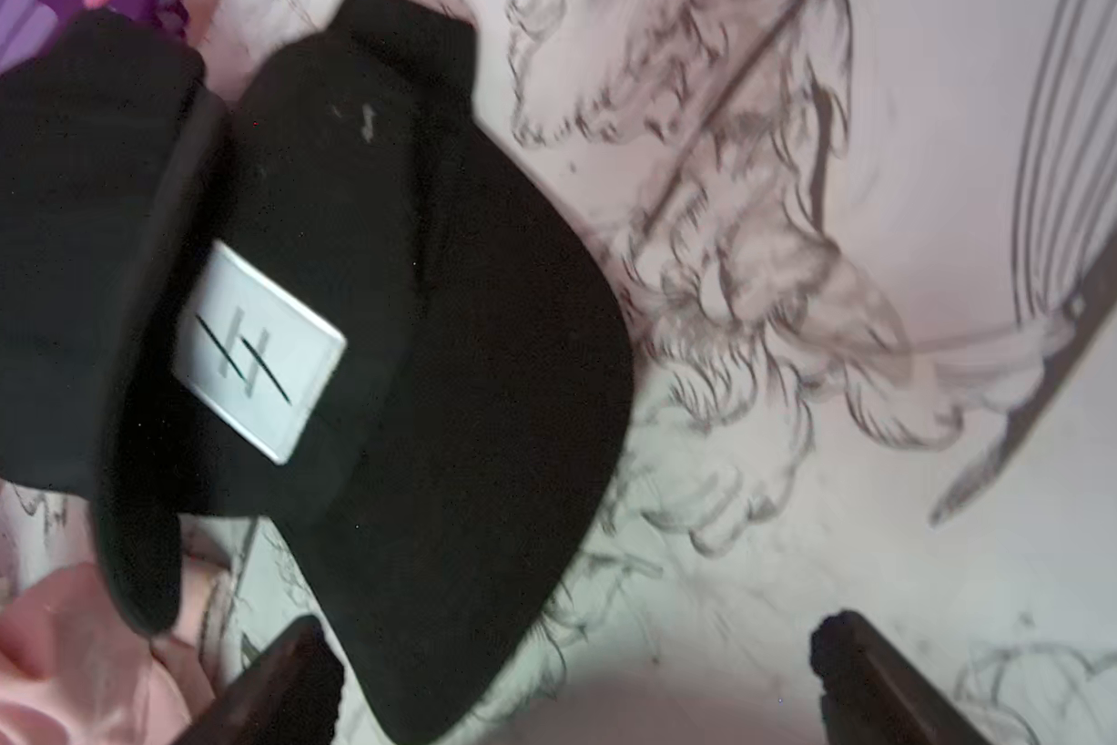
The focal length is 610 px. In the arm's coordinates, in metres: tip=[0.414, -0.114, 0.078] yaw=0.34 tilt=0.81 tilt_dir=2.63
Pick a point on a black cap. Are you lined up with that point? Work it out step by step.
Black cap: pixel (439, 484)
Where the gripper would land, going straight down: (740, 549)
Offset right in the picture ~ -0.079 m
Offset up in the picture ~ 0.010 m
Picture right, in the arm's axes = (cos(yaw), sin(yaw)) = (cos(0.34), sin(0.34)) = (0.943, 0.333)
Picture up, in the arm's axes = (-sin(yaw), cos(yaw)) = (-0.333, 0.943)
Move = offset right * picture right + offset up * picture up = -0.079 * (0.943, 0.333) + 0.010 * (-0.333, 0.943) = (-0.078, -0.017) m
New position = tip + move = (0.414, -0.114) + (-0.078, -0.017) = (0.336, -0.131) m
Distance to move = sqrt((-0.078)**2 + (-0.017)**2) = 0.080 m
Lined up (within 0.02 m)? 0.080 >= 0.02, so no
